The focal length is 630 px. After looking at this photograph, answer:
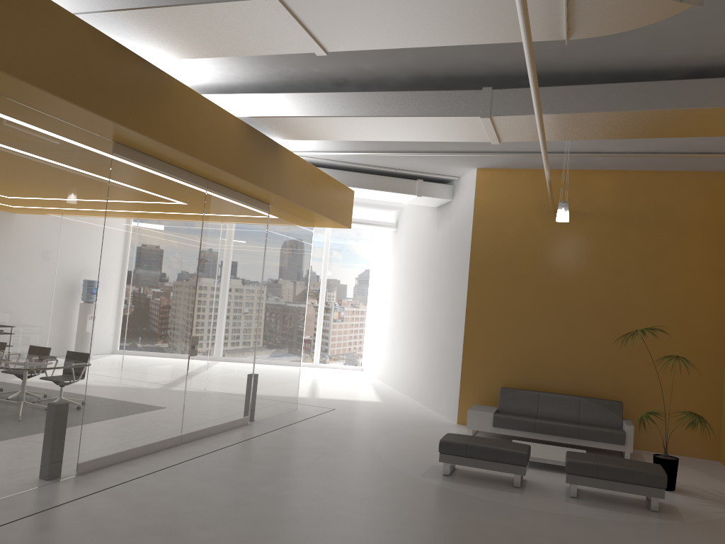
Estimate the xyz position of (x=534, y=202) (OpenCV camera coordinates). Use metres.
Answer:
(2.95, -1.19, 10.78)

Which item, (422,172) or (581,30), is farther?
(422,172)

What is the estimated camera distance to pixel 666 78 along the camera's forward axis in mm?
6540

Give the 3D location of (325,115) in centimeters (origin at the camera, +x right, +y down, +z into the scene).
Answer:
(-43, -183, 733)

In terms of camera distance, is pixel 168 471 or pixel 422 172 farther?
pixel 422 172

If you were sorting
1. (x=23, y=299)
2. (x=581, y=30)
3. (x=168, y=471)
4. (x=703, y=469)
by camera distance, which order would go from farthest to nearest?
1. (x=703, y=469)
2. (x=168, y=471)
3. (x=23, y=299)
4. (x=581, y=30)

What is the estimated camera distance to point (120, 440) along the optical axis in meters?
6.65

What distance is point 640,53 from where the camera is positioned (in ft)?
19.7

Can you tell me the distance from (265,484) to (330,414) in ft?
14.7

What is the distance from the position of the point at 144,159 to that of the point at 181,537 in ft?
12.7

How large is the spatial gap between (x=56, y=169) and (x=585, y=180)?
322 inches

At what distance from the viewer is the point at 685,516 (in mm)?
6513

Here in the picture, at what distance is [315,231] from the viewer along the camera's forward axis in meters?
18.7

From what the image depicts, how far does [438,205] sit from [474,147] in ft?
10.4

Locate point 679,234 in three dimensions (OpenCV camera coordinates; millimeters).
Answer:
(5065, -594, 10037)

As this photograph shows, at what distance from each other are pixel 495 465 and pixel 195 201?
470cm

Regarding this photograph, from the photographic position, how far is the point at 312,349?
60.7 feet

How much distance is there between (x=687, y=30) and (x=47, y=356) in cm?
634

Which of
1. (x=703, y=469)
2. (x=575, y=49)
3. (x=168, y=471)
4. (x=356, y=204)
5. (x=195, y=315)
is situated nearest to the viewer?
(x=575, y=49)

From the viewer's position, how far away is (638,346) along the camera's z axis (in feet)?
33.1

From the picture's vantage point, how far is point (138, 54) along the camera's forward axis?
6.09 meters

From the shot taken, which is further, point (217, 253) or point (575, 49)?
point (217, 253)

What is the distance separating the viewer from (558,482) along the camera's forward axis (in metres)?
7.47
